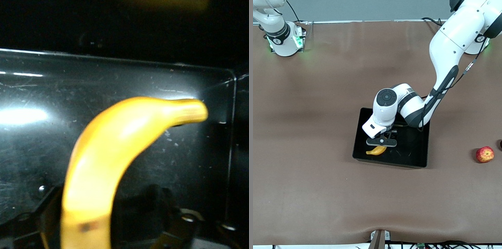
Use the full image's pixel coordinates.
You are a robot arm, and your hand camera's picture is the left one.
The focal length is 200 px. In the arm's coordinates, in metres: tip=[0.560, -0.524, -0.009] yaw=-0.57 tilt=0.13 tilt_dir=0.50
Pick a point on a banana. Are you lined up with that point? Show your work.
Banana: pixel (107, 160)
Spot straight below the gripper: (111, 202)
Offset right in the picture ≈ -0.002 m
Offset up in the picture ≈ 0.040 m
Picture right, in the arm's axes = (cos(yaw), sin(yaw)) = (cos(-0.57), sin(-0.57)) = (0.842, -0.540)
Picture up, in the arm's axes = (-sin(yaw), cos(yaw)) = (0.540, 0.842)
Move = offset right × picture right + offset up × picture up = -0.002 × (0.842, -0.540) + 0.040 × (0.540, 0.842) = (0.020, 0.035) m
New position = tip + move = (0.560, -0.524) + (0.020, 0.035) = (0.580, -0.489) m
Distance to move = √(0.020² + 0.035²) = 0.040 m
Lined up (within 0.02 m)? 0.040 ≥ 0.02, so no
